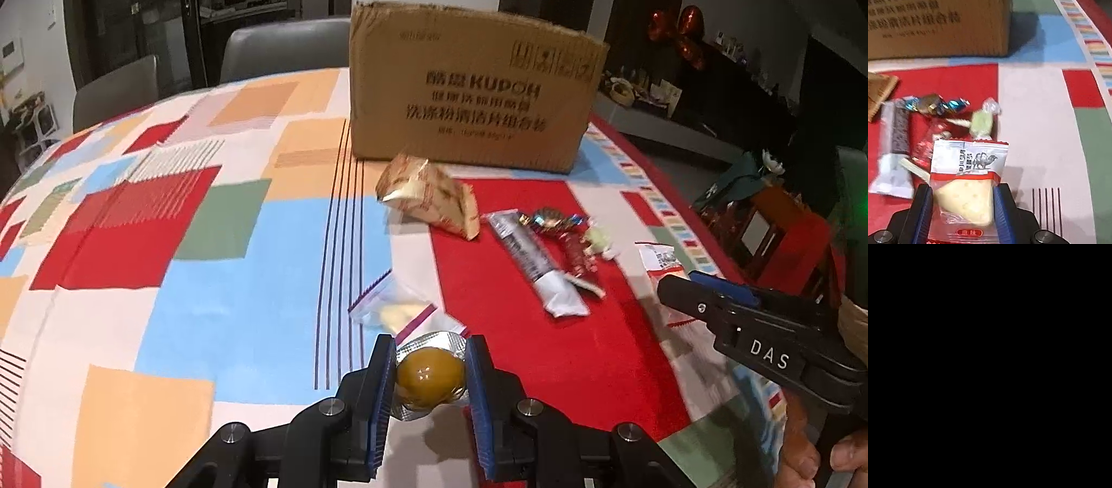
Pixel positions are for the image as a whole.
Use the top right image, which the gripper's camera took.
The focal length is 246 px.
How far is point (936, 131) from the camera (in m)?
0.193
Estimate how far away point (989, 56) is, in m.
0.285
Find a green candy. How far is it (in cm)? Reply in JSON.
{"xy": [982, 123], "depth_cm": 20.6}
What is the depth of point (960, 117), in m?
0.226
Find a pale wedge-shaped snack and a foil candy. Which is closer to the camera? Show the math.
Pale wedge-shaped snack: at (967, 188), depth ~ 12.5 cm
Foil candy: at (933, 103), depth ~ 21.6 cm
Compare the depths: 12.5 < 21.6
Closer: pale wedge-shaped snack
